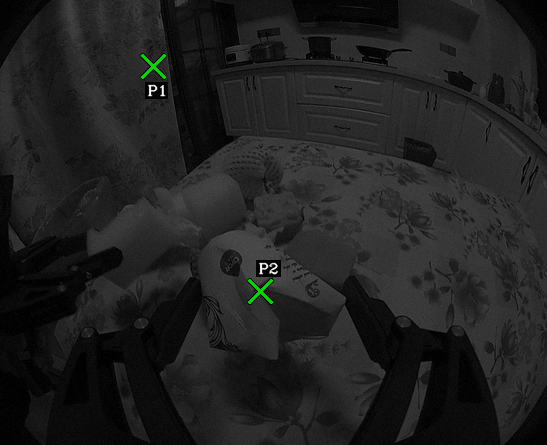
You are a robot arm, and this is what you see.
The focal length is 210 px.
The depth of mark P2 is 94 mm.
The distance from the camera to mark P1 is 430 mm.
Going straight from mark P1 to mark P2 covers 712 mm.
